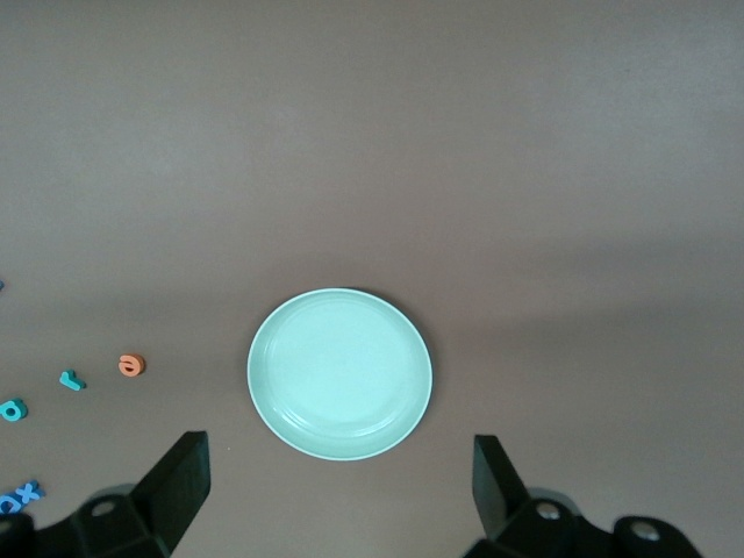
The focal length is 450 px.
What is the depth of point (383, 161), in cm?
45.3
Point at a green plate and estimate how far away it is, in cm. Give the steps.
Location: (341, 373)
Edges: (247, 374), (433, 374)
Size in the image = 433 − 247 = 186 px
Real size ≈ 20.0 cm
Depth = focal length × real size ÷ size in the image = 450 × 20.0 ÷ 186 = 48.4 cm
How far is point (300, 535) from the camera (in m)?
0.55
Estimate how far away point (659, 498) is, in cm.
51.4
